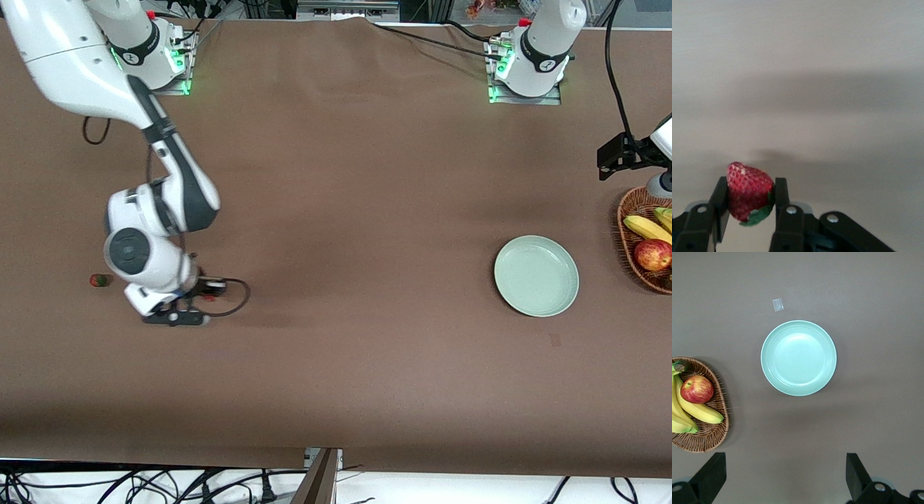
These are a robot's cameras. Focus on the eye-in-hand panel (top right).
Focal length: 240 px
The breadth of the strawberry at pixel (748, 199) is about 0.027 m.
